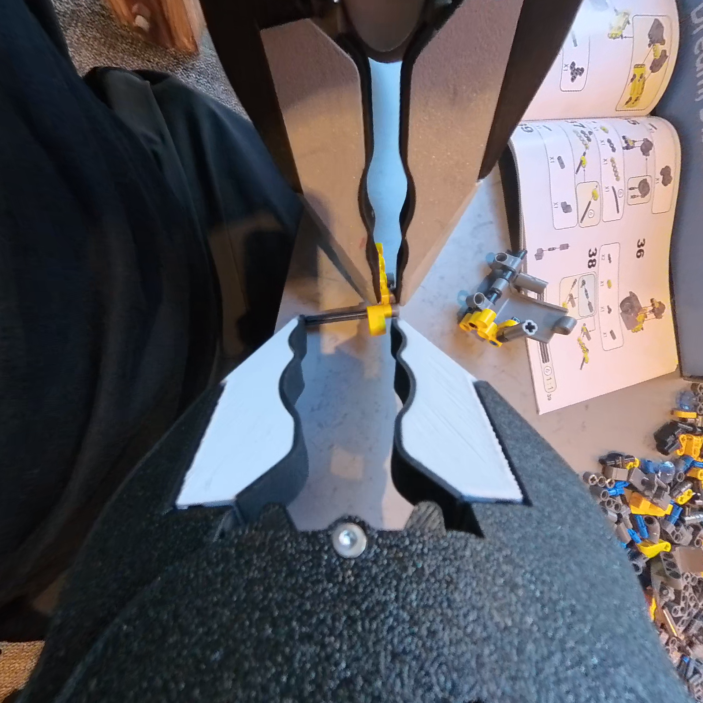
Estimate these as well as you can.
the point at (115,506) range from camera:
6.0 cm
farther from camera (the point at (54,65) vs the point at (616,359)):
the point at (616,359)
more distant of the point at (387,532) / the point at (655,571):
the point at (655,571)
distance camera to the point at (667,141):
19.1 cm
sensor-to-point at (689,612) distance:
21.9 cm
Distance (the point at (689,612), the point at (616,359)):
20.1 cm
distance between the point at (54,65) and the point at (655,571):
43.1 cm
